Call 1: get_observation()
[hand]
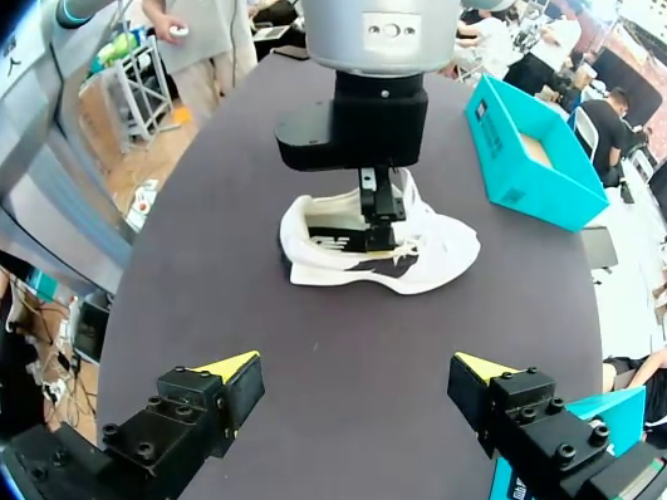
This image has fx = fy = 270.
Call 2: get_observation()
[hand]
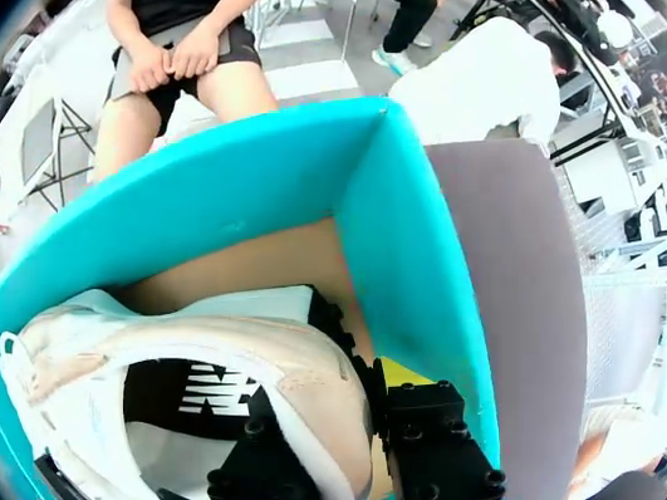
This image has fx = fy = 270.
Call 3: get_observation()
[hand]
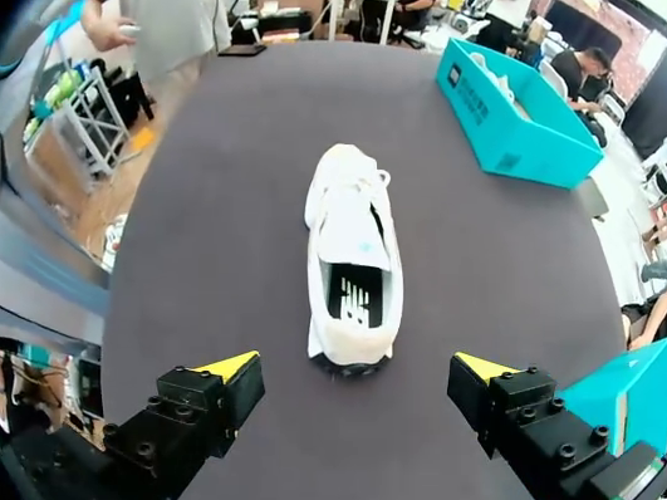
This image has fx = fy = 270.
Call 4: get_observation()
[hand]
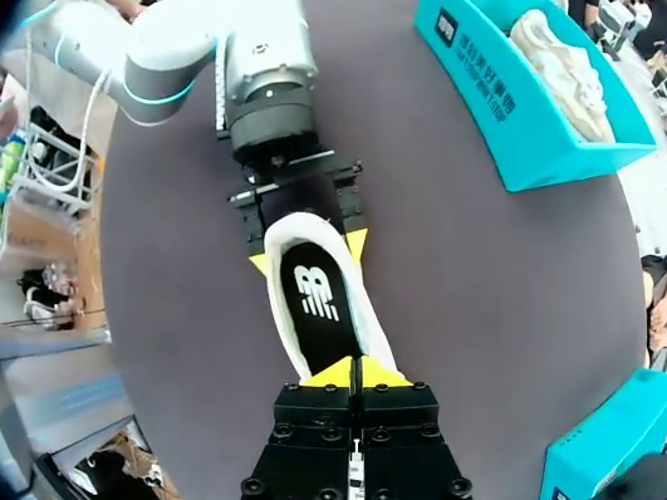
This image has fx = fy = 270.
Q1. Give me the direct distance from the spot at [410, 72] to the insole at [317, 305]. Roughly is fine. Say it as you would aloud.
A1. Fourteen inches.

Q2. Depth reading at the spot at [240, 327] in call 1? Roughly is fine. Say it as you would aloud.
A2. Thirteen inches.

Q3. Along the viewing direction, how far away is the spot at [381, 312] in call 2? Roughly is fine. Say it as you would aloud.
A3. Six inches.

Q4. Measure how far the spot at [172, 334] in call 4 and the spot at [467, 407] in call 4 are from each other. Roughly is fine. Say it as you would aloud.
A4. Sixteen inches.

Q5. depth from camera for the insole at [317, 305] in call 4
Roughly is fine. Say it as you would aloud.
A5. Ten inches.

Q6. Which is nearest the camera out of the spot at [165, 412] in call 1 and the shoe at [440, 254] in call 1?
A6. The spot at [165, 412] in call 1.

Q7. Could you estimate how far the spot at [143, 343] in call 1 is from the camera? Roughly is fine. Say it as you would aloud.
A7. Twelve inches.

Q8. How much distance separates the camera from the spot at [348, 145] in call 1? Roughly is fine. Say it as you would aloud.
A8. Seven inches.

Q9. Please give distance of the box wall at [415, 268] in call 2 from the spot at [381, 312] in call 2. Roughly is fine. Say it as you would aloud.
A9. Three inches.

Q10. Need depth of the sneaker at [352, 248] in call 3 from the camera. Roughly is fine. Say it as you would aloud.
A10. Nine inches.

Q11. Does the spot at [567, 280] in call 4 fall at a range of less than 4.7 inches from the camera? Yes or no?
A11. No.

